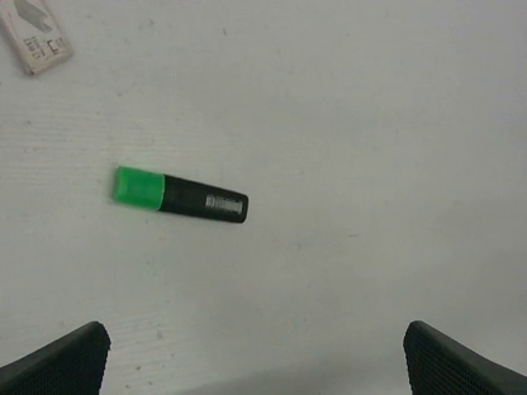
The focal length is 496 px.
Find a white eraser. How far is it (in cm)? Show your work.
Pixel: (24, 20)
Edge pixels: (5, 29), (48, 6)
Apparent span = √((48 - 5)² + (29 - 6)²) = 49 px
Real span ≈ 3.0 cm
Depth = focal length × real span / apparent span = 496 × 3.0 / 49 = 30.4 cm
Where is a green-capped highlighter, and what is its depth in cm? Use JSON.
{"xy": [177, 195], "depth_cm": 36.4}
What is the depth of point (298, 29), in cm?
42.1
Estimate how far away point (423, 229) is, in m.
0.523
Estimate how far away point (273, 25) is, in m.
0.409
